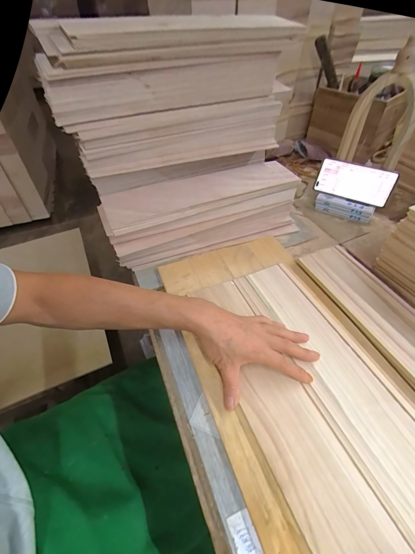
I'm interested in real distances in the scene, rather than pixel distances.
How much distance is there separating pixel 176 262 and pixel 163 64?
314 mm

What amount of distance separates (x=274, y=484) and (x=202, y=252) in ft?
1.278

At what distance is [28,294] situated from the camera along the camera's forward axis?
1.039ft

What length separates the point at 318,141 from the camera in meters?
0.872

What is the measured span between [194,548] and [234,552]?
0.092 m

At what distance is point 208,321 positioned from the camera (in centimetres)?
33.3

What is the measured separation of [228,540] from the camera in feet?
0.877

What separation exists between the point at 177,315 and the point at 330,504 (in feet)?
0.822

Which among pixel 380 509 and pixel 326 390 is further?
pixel 326 390

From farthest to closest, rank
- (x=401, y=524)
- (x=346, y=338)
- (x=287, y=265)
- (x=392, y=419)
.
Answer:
(x=287, y=265) → (x=346, y=338) → (x=392, y=419) → (x=401, y=524)

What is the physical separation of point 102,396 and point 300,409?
12.31 inches

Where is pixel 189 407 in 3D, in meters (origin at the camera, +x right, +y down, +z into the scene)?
(-0.024, 0.170, 0.352)

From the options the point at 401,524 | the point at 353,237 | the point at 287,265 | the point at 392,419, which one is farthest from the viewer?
the point at 353,237

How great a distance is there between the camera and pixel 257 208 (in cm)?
54.6

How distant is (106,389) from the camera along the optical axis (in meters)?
0.472

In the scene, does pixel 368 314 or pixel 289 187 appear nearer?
pixel 368 314

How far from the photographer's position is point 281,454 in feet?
0.986

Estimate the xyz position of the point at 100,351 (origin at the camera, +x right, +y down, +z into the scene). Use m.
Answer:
(-0.266, 0.184, 0.667)

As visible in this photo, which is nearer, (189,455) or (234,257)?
(189,455)

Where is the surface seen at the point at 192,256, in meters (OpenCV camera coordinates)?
(-0.030, -0.041, 0.554)

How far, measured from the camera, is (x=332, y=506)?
0.271m

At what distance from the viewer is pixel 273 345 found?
35.7 cm

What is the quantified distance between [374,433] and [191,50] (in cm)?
56.3
